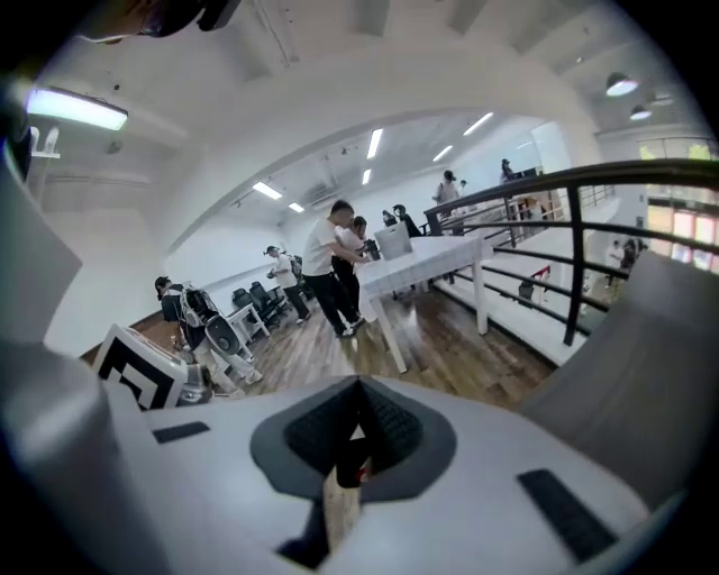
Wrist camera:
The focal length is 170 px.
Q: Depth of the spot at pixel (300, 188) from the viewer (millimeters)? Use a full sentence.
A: Relative to the camera, the spot at pixel (300, 188) sits at a depth of 4501mm.
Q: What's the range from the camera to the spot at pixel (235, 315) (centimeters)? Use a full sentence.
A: Measured from the camera, the spot at pixel (235, 315) is 246cm away.
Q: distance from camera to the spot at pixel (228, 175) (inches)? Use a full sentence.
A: The spot at pixel (228, 175) is at a depth of 55in.
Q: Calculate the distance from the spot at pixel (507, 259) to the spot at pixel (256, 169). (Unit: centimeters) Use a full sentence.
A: The distance of the spot at pixel (507, 259) from the spot at pixel (256, 169) is about 329cm.
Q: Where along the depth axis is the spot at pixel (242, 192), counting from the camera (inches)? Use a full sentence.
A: Measured from the camera, the spot at pixel (242, 192) is 64in away.
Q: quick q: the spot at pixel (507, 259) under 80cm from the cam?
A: Nope
